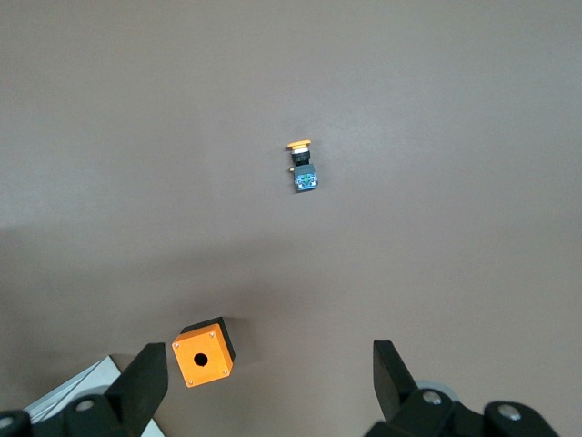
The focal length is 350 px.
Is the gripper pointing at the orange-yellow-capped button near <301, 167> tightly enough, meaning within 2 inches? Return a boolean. false
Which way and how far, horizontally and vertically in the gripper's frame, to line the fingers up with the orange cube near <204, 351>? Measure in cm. 12.4 centimeters to the left, then 18.9 centimeters down
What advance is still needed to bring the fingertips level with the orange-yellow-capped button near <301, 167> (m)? 0.403 meters
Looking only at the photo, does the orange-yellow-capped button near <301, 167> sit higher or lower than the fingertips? higher
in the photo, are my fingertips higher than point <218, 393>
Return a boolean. true
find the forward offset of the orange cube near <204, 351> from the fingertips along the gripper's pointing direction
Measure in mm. 364 millimeters
